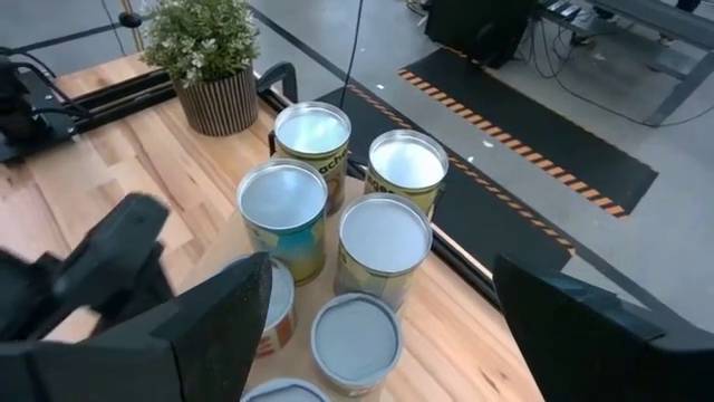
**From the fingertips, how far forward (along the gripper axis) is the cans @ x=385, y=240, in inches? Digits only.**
5.5

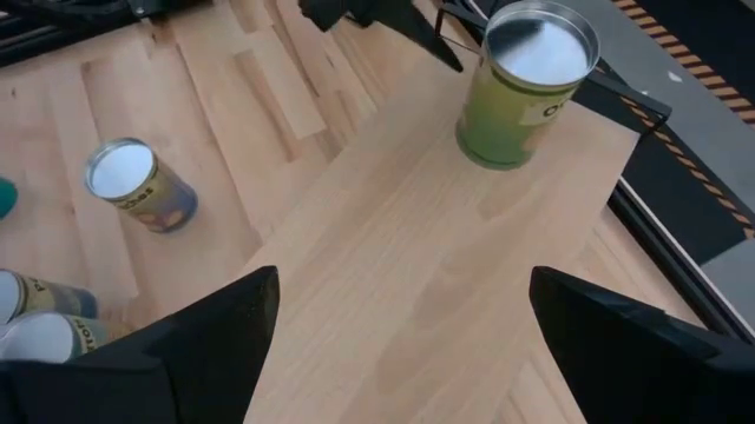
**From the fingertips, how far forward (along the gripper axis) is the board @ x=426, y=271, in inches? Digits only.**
5.9

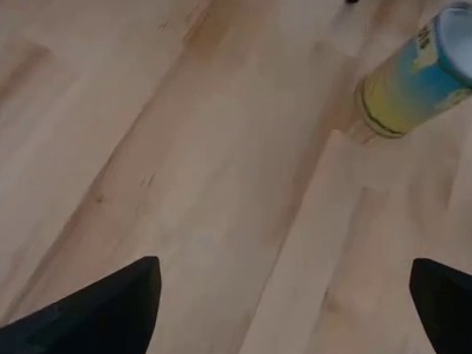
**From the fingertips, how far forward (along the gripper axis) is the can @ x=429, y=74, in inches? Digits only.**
7.7

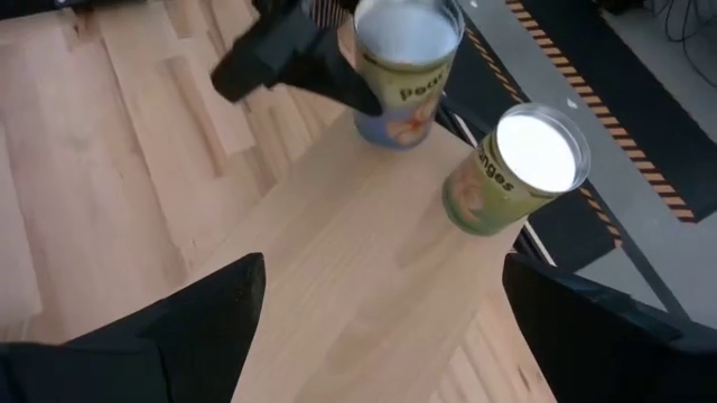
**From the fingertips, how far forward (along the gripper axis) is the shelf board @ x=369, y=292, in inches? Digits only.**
5.9

